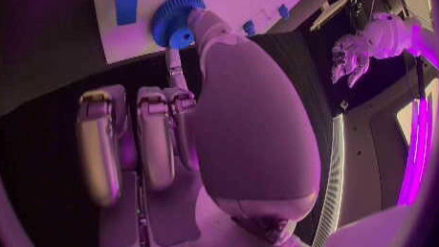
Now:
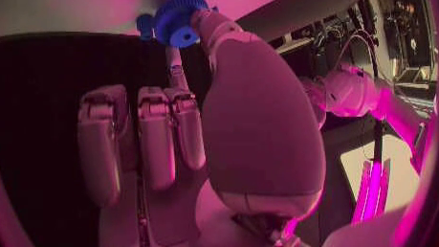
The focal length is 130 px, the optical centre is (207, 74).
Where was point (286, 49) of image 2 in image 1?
[326, 16]
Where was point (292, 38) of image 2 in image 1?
[329, 4]
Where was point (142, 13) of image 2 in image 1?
[247, 19]
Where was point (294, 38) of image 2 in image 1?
[331, 3]
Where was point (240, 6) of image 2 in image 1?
out of view
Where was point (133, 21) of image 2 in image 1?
[240, 25]
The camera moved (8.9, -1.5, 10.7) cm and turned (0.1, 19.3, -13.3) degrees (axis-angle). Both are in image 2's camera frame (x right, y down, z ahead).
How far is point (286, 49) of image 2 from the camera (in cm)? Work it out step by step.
In image 1: (326, 16)
Lens distortion: too large to triangulate
Depth ≈ 138.4 cm
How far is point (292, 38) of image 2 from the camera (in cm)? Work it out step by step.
In image 1: (329, 4)
Lens distortion: too large to triangulate
Depth ≈ 132.9 cm
